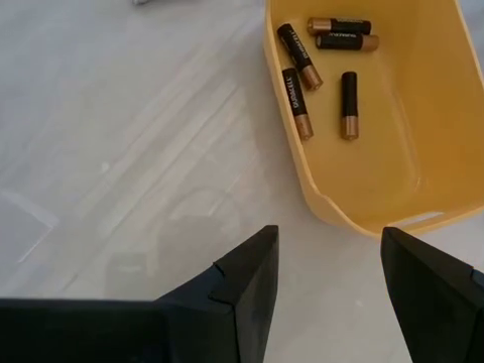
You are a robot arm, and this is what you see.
In the picture, is the yellow oblong plastic tray seen at column 414, row 176 further left or further right than the battery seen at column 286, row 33?
=> right
Which direction in the image, down or up, should the battery be moved toward the yellow oblong plastic tray seen at column 414, row 176?
=> down
